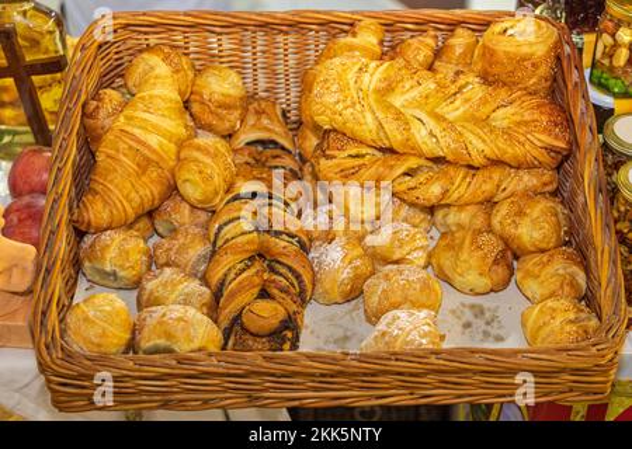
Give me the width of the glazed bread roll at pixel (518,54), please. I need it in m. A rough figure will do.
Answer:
0.1 m
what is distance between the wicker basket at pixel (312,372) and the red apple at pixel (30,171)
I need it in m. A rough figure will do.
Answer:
0.4 m
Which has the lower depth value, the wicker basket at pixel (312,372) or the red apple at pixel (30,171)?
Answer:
the wicker basket
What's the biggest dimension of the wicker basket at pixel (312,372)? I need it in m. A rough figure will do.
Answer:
0.6 m
